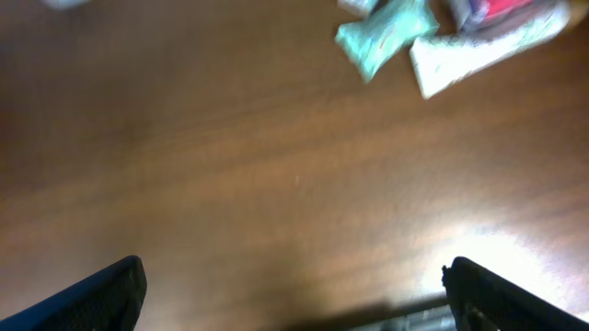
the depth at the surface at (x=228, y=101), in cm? approx. 46.2 cm
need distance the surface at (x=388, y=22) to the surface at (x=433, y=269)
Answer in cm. approx. 35.5 cm
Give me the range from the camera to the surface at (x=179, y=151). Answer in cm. approx. 46.2 cm
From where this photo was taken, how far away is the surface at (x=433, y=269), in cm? approx. 42.1 cm
